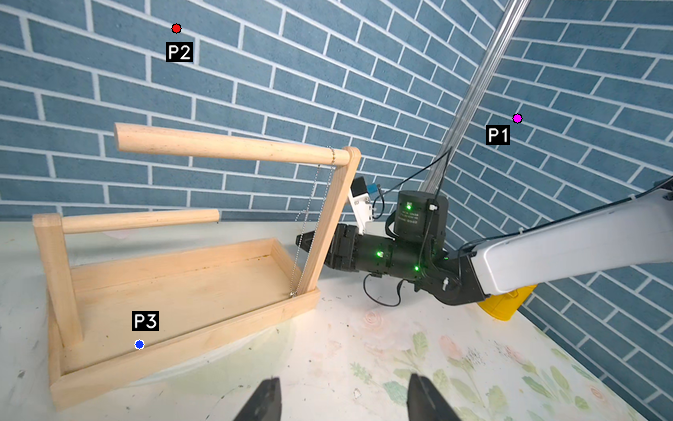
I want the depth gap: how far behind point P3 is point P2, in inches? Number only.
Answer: 4.0
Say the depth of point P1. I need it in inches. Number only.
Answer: 27.5
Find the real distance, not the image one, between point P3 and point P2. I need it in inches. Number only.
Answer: 15.7
